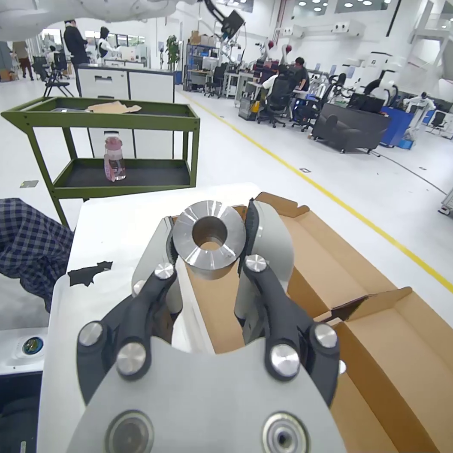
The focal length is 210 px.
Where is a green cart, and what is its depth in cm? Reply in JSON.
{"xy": [82, 178], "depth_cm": 102.3}
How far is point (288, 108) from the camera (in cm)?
397.2
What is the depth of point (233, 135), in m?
3.02
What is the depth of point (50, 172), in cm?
176.9
